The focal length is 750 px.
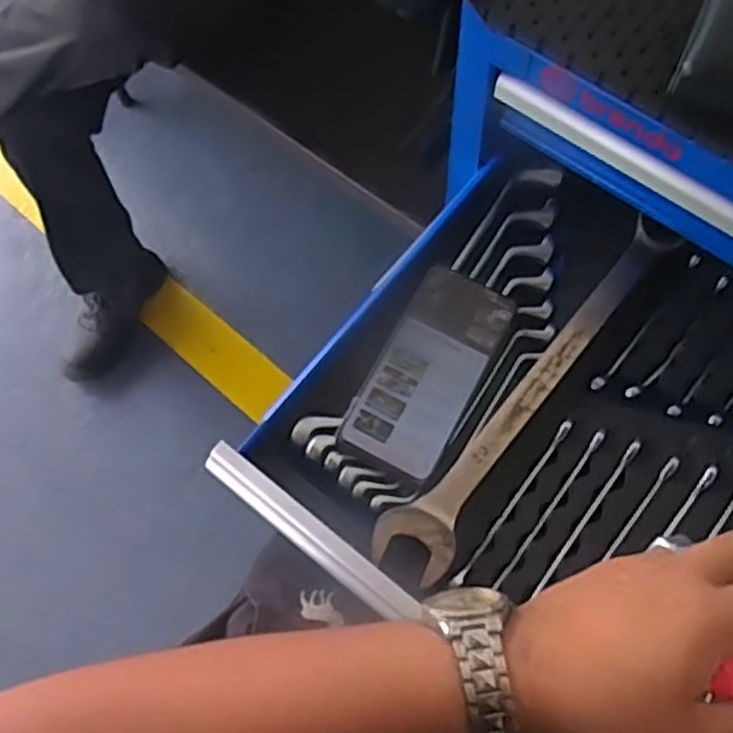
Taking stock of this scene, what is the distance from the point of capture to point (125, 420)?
1423 millimetres

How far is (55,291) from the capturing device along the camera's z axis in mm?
1495

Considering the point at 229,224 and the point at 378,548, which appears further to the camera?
the point at 229,224

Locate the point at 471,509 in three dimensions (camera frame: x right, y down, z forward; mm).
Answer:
(74, 101, 529)

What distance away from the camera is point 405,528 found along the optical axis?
519 mm

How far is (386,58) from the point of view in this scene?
3.994 feet

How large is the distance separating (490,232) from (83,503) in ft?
3.444

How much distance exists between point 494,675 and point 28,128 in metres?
0.994

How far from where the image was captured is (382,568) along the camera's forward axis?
514mm

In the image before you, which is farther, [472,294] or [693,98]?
[472,294]

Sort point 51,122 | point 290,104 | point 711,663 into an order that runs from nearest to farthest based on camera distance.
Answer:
point 711,663 → point 51,122 → point 290,104

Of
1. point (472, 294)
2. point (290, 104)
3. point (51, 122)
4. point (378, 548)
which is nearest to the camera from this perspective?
point (378, 548)

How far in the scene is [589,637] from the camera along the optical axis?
0.313 meters

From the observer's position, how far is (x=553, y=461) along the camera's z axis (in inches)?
21.38

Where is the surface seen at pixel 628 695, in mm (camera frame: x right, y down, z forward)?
(105, 131, 299)

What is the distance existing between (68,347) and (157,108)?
0.569 metres

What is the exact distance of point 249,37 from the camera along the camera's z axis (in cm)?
114.2

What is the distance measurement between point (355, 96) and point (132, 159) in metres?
0.607

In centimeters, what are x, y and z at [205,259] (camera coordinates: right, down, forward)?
(-33.3, -22.1, 155.2)

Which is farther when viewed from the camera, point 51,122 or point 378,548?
point 51,122

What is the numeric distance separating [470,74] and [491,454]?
277 millimetres

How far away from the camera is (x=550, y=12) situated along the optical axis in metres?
0.480

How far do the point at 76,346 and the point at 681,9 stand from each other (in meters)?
1.202
